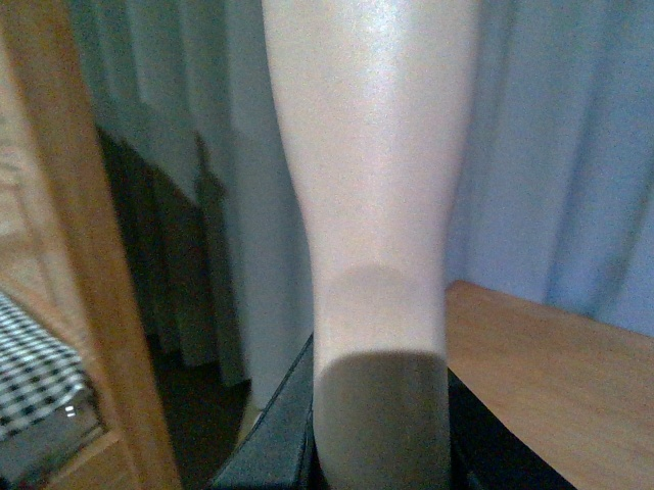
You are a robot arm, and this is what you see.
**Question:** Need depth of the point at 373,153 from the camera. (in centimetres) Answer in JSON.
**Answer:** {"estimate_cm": 7.1}

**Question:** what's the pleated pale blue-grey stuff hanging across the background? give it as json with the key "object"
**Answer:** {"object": "curtain"}

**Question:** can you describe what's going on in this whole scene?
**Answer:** a long, smooth pale object hangs down the middle of the view, very close to the camera, with dark gripper parts at the bottom. behind it there are light blue-grey curtains and a flat brown wooden surface on the right. on the left there's a wooden post or frame with a dark and white checkered fabric behind it.

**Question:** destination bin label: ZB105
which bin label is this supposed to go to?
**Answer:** bin ZB105

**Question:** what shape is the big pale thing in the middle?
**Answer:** it's a long, rounded column that's wider at the top and narrows toward the bottom.

